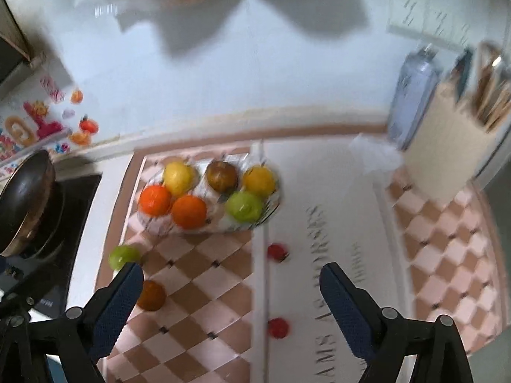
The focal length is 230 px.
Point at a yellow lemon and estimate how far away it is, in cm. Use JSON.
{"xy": [258, 180], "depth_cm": 36.6}
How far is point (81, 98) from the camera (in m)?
0.418
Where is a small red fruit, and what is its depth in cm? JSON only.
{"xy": [279, 328], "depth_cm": 27.7}
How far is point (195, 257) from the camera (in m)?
0.381
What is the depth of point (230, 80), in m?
0.410
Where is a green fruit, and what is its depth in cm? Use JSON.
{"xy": [243, 205], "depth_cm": 34.7}
